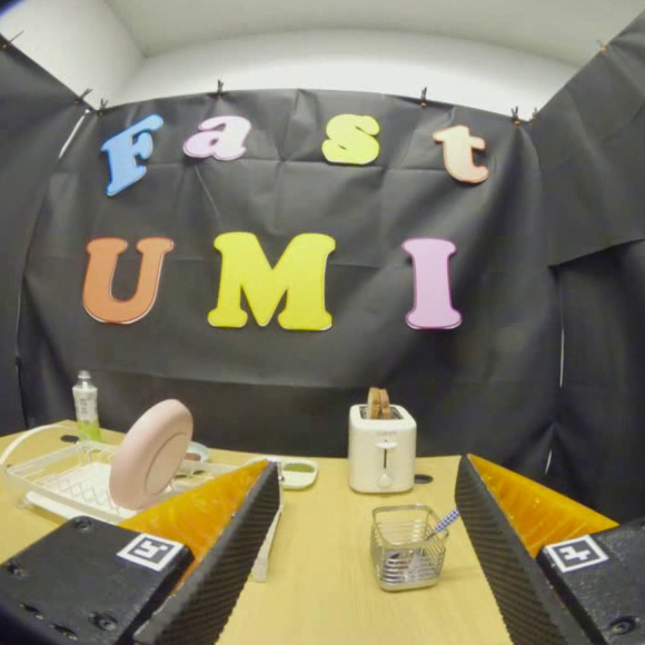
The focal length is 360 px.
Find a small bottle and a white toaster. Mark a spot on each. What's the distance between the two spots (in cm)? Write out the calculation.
Small bottle: pixel (83, 406), depth ~ 57.7 cm
White toaster: pixel (383, 447), depth ~ 61.4 cm
Offset in the image plane ~ 66.4 cm
Depth offset = 61.4 - 57.7 = 3.7 cm
Straight-line distance = sqrt(offset in the image plane**2 + depth offset**2) = sqrt(66.4**2 + 3.7**2) = 66.5 cm
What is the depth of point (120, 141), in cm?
88.5
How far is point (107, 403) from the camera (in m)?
0.823
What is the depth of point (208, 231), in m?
0.953
